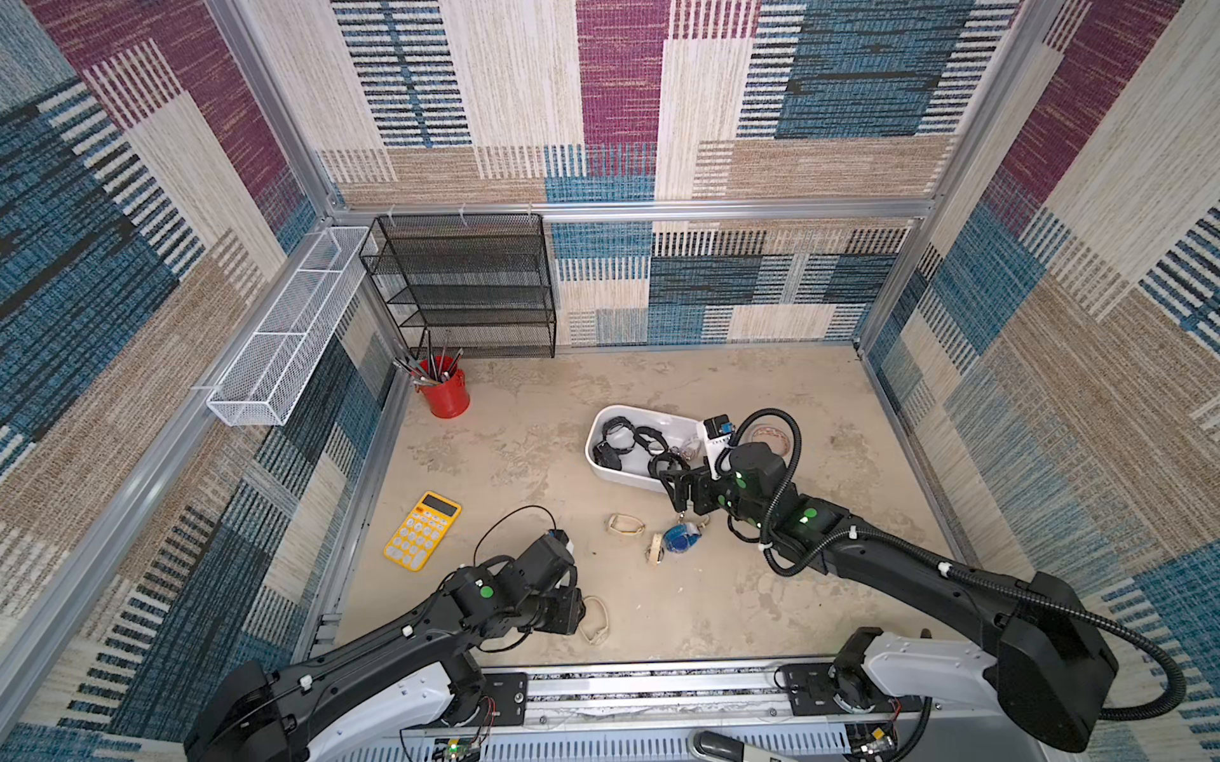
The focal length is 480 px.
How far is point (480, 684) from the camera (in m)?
0.67
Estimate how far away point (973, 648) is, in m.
0.53
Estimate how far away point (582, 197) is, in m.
0.95
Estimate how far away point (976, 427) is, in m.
0.89
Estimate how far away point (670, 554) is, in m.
0.90
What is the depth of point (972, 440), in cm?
90.2
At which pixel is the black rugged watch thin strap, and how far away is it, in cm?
(619, 433), 106.9 cm
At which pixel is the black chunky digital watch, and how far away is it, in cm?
(605, 456), 96.2 cm
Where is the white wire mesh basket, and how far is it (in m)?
(335, 265), 0.916 m
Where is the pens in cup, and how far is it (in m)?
(429, 372), 1.067 m
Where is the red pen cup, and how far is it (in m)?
(450, 399), 1.103 m
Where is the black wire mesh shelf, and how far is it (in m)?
(471, 284), 1.121 m
